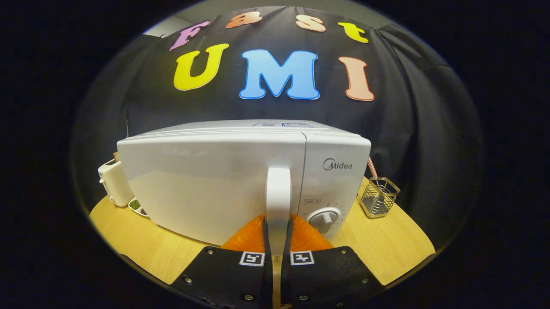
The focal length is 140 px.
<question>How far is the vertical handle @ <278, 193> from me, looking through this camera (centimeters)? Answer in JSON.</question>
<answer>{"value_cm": 10.6}</answer>
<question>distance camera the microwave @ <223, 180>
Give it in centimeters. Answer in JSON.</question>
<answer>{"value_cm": 12.7}</answer>
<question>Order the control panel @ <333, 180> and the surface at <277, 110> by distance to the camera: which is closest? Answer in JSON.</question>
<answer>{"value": "control panel @ <333, 180>"}</answer>
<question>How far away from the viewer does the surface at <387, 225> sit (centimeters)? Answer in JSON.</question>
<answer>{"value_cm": 24.2}</answer>
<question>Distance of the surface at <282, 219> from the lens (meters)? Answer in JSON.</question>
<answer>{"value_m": 0.111}</answer>
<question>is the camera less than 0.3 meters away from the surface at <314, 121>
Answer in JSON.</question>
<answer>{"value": false}</answer>
